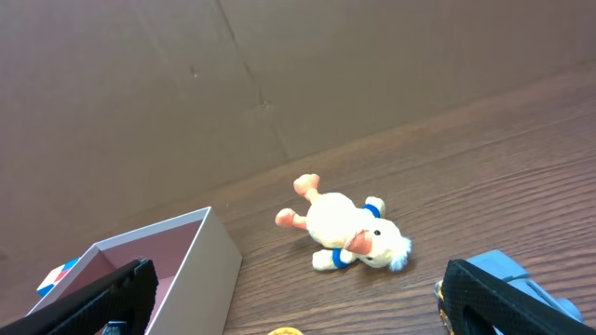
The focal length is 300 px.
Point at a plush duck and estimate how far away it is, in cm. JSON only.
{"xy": [363, 237], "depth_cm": 29.9}
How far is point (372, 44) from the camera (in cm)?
53.3
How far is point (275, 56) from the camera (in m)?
0.55
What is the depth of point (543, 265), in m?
0.26
